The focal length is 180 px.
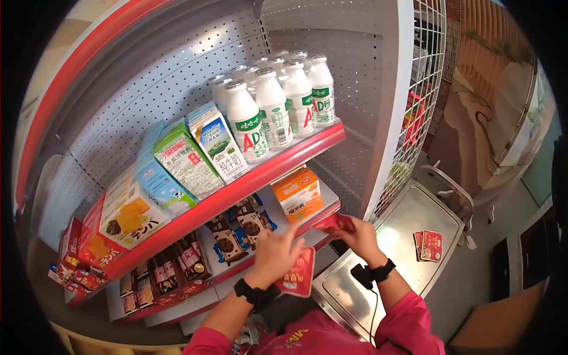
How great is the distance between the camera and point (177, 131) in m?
0.20

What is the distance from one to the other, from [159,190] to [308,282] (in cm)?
33.2

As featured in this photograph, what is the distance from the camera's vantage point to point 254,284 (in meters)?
0.29

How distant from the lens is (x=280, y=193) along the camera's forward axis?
0.48 m

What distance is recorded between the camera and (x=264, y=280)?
0.29 meters

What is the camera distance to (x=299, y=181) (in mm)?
497

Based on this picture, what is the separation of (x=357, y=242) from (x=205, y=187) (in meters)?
0.32

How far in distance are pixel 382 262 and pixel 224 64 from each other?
2.037 ft

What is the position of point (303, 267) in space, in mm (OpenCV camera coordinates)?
(27, 175, 345)

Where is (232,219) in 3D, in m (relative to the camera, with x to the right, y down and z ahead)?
(-0.204, 0.132, 0.612)

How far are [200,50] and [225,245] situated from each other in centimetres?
56.1

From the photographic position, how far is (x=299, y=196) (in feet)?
1.61

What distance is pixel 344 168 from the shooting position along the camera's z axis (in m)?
0.68

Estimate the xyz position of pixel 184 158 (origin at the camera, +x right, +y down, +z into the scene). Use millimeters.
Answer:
(-149, -34, 227)

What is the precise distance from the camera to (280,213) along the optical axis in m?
0.61

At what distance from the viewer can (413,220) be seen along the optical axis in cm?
66.2
